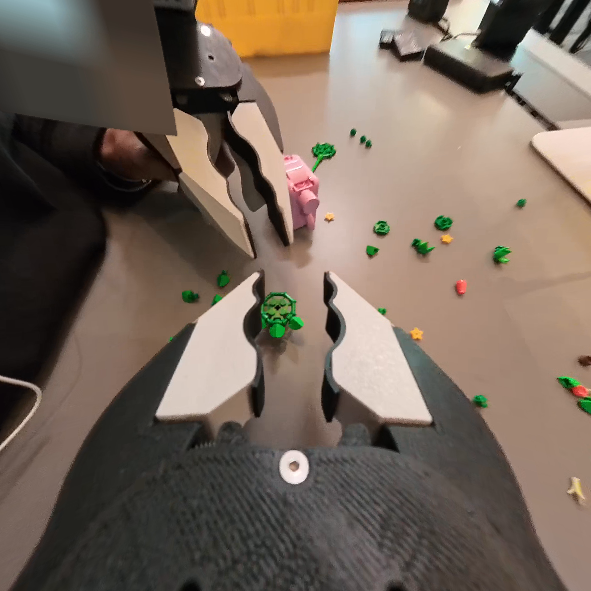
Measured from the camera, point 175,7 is 6.0 inches away.
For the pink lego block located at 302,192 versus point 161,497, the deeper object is the pink lego block located at 302,192.
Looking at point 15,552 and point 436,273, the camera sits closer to point 15,552.
